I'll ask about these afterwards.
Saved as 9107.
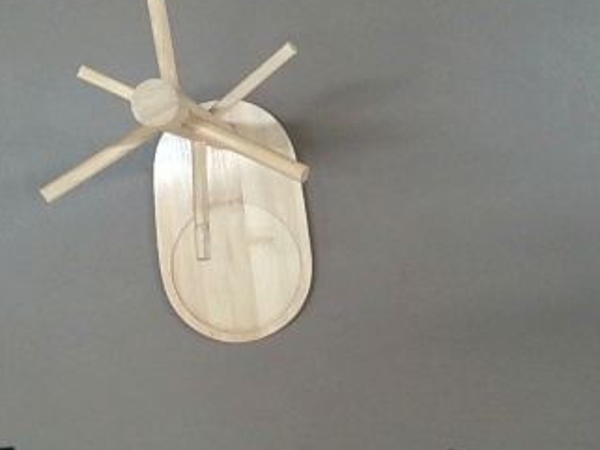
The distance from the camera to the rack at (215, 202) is 65.4 centimeters.
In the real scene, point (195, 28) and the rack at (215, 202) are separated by 15.9 centimeters, point to point.
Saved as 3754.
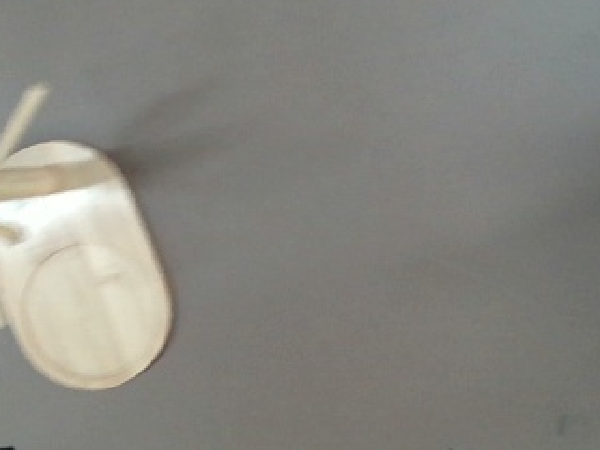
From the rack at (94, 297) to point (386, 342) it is 25.7 centimeters.
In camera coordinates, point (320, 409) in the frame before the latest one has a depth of 67.7 centimeters.
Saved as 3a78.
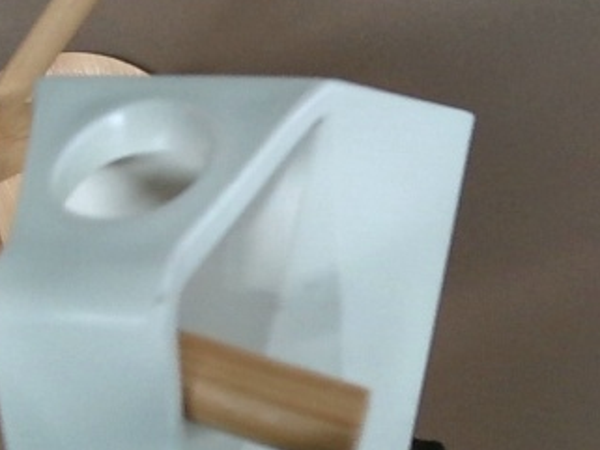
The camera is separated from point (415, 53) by 36.0 centimeters.
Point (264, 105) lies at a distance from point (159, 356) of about 3.8 centimeters.
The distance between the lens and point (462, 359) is 39.3 centimeters.
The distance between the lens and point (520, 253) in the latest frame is 38.7 centimeters.
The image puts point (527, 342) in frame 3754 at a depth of 64.1 centimeters.
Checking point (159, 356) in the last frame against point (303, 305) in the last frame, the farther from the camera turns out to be point (303, 305) in the last frame.
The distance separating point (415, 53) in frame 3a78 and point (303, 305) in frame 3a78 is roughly 27.1 centimeters.
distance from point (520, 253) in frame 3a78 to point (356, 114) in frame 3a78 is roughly 29.9 centimeters
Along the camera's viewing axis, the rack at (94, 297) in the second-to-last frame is 62.3 centimeters out.
